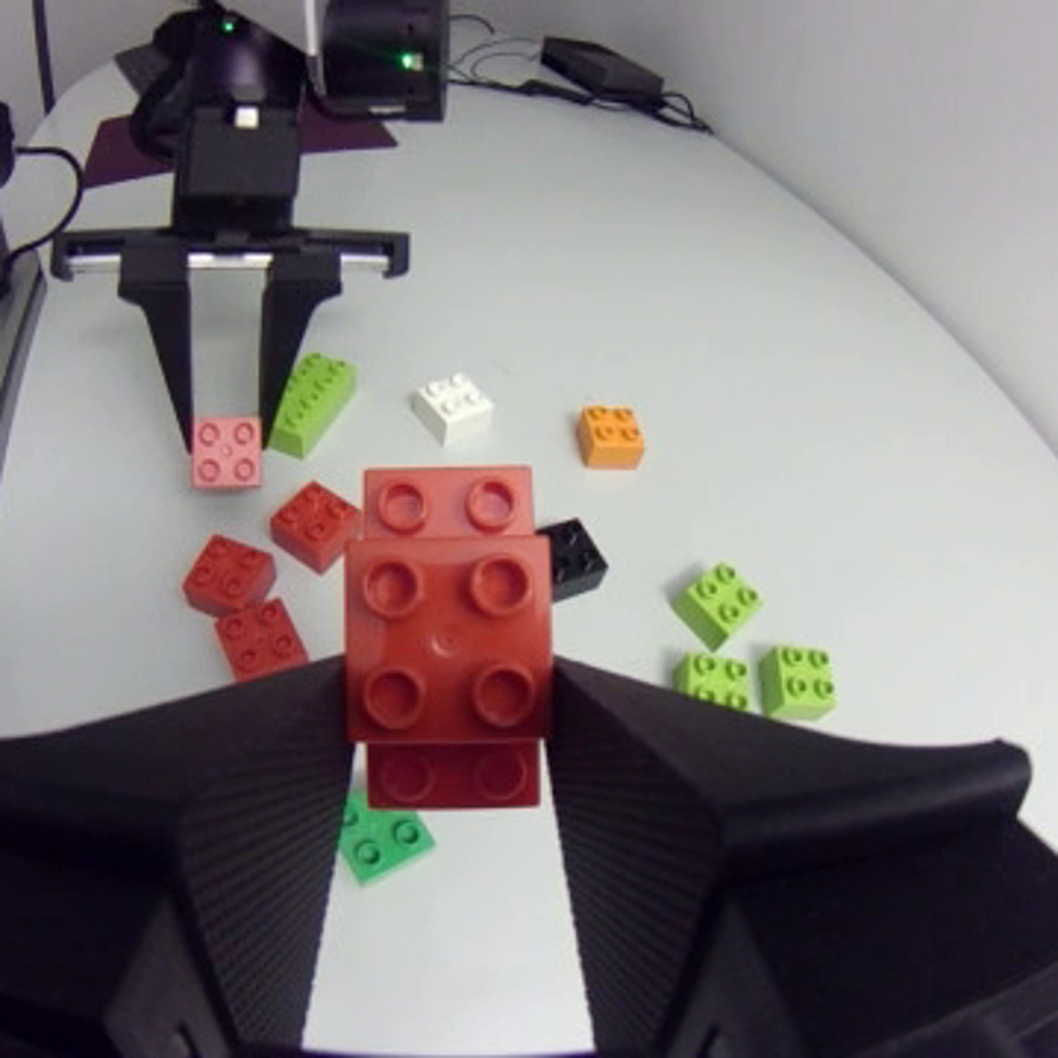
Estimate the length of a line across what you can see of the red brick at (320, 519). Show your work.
Actual span ≈ 3.6 cm
Opposite edges: (291, 554), (340, 496)
Apparent span = sqrt((340 - 291)^2 + (554 - 496)^2) = 76 px
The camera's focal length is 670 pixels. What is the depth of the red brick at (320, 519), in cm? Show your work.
Depth = focal length * actual span / apparent span = 670 * 3.6 / 76 = 31.7 cm
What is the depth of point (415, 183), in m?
0.601
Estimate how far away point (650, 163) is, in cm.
73.6
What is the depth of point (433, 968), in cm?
20.1
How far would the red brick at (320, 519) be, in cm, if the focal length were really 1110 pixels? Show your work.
Depth = focal length * actual span / apparent span = 1110 * 3.6 / 76 = 52.6 cm
